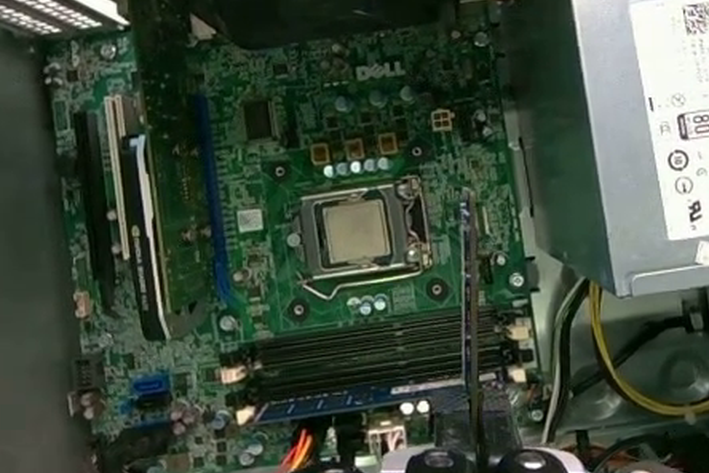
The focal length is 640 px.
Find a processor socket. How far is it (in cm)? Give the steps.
Location: (364, 232)
Endpoints: (303, 243), (427, 222)
Size in the image = √((427 − 303)² + (243 − 222)²) = 126 px
True size ≈ 6.7 cm
Distance from the camera = focal length × true size ÷ size in the image = 640 × 6.7 ÷ 126 = 34.0 cm
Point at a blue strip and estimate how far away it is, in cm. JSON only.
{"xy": [222, 280], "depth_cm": 32.6}
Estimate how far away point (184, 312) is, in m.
0.29
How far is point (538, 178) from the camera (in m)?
0.32
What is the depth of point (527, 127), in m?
0.33
